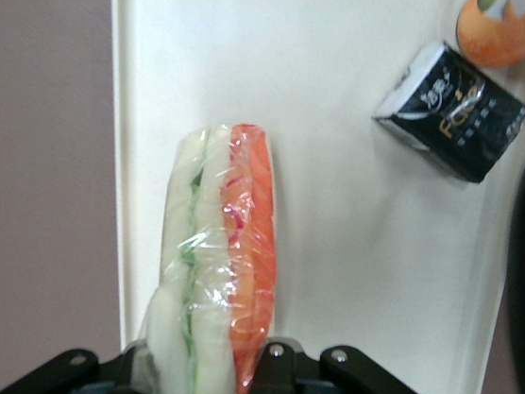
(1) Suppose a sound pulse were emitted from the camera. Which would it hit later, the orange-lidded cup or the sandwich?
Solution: the orange-lidded cup
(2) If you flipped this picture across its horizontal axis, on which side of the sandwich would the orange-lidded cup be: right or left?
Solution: right
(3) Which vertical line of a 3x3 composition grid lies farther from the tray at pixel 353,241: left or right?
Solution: left
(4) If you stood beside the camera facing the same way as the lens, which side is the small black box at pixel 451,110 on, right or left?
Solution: right
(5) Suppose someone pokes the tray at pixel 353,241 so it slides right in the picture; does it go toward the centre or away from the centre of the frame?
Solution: away from the centre
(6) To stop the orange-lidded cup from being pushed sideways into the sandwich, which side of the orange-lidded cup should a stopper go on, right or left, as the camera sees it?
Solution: left
